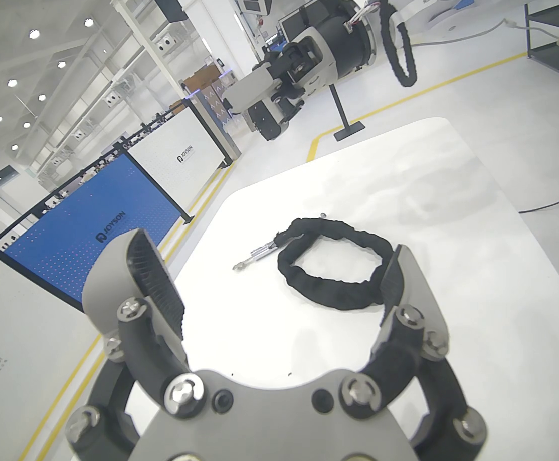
pixel [28, 235] distance from viewpoint: 1.81 m
pixel [281, 279] depth estimate: 0.37 m
pixel [368, 15] depth value: 0.21 m
pixel [155, 131] z distance from camera: 2.86 m
more distant of pixel [84, 241] / pixel [203, 108]: pixel [203, 108]
Euclidean pixel [84, 241]–pixel [28, 235]: 0.41 m
